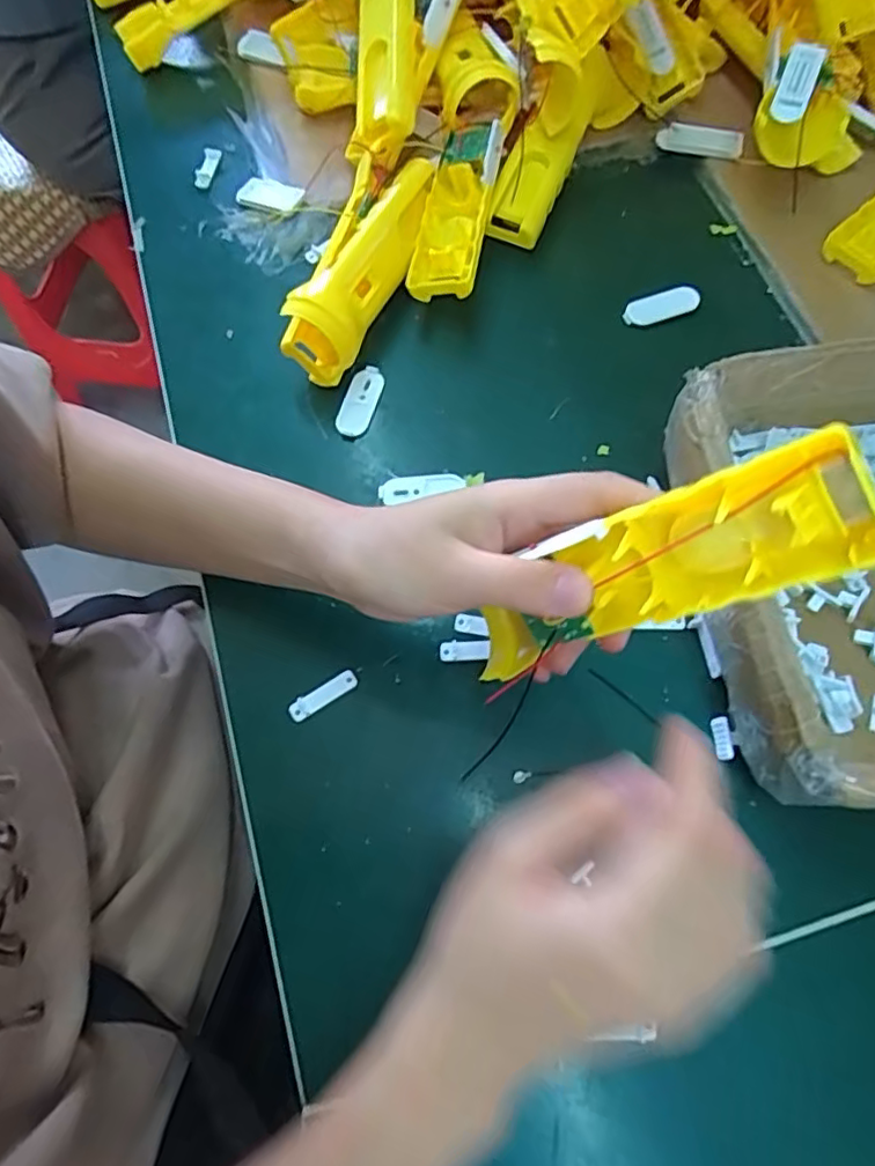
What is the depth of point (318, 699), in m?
0.351
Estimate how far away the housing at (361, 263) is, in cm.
42.6
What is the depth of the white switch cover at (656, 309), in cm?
44.2
